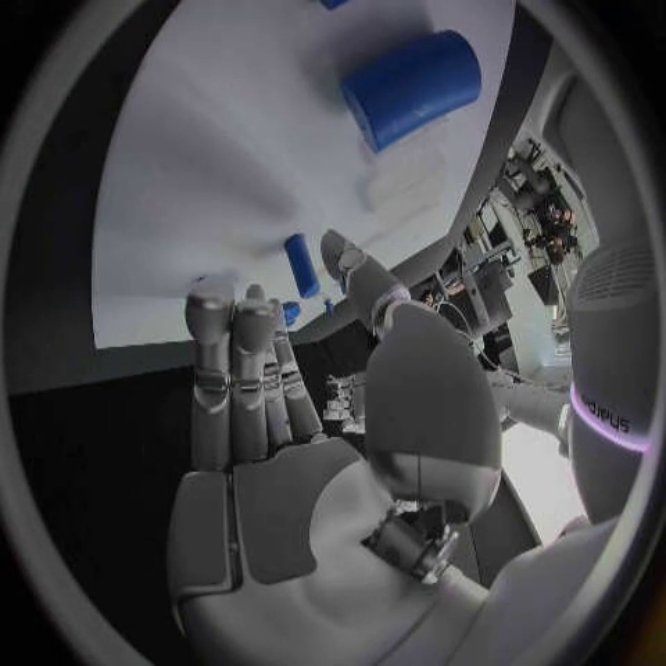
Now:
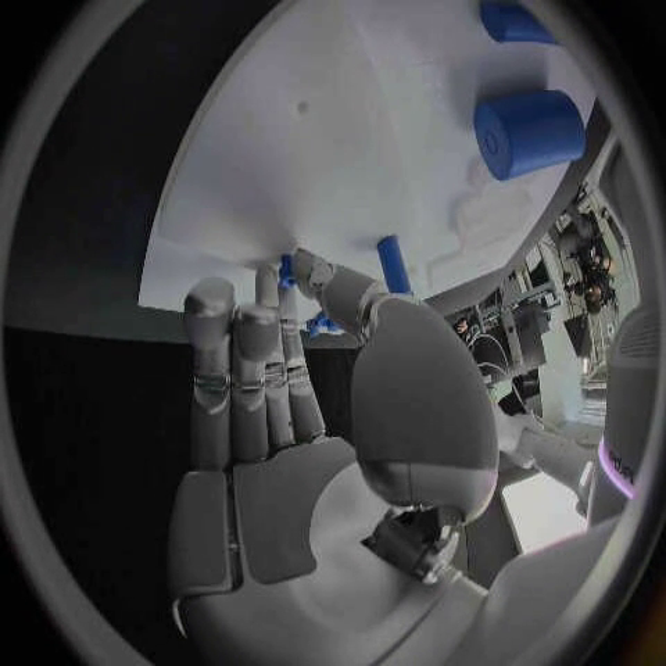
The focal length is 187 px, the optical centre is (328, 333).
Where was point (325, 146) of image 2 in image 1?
[203, 182]
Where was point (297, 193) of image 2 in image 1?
[195, 225]
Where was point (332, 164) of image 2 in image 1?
[215, 194]
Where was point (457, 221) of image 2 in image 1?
[371, 201]
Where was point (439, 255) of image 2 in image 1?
[366, 237]
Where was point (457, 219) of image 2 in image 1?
[370, 200]
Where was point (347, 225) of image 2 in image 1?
[251, 236]
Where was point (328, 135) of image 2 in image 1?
[203, 173]
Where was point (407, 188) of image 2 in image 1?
[298, 187]
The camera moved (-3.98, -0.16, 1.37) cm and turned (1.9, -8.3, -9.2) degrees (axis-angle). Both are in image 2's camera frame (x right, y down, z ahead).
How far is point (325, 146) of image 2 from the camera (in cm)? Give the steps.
Same point in image 1: (203, 182)
Lens distortion: too large to triangulate
Depth by eye ≈ 6.5 cm
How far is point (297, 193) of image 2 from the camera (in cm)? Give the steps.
Same point in image 1: (195, 225)
Lens distortion: too large to triangulate
Depth by eye ≈ 8.3 cm
